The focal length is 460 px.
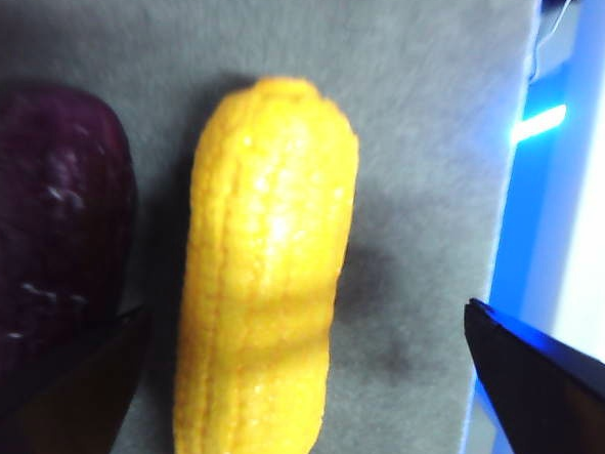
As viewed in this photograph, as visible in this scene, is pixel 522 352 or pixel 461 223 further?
pixel 461 223

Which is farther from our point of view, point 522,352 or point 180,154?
point 180,154

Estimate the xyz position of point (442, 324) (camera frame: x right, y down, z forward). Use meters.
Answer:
(0.048, 0.033, 0.160)

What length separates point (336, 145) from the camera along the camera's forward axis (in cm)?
12.0

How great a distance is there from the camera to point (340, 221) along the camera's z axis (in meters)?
0.124

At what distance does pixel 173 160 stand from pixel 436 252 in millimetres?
93

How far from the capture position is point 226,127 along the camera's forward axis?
0.115 metres

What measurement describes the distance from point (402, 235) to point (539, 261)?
51 mm

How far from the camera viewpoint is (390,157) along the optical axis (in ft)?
0.507

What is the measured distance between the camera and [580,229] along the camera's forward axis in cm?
16.4

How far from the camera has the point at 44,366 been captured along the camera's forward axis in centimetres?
8.3

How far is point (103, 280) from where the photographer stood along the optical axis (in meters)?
0.129

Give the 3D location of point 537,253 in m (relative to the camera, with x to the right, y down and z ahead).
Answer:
(0.083, 0.009, 0.164)

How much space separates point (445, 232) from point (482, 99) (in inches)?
1.81

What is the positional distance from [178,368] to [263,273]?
0.035m

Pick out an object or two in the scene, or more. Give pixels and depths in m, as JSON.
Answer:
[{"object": "corn", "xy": [262, 274], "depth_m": 0.113}, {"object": "eggplant", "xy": [46, 234], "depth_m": 0.119}]

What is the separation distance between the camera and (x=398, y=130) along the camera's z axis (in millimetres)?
154

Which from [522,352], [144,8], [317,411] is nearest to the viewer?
[522,352]
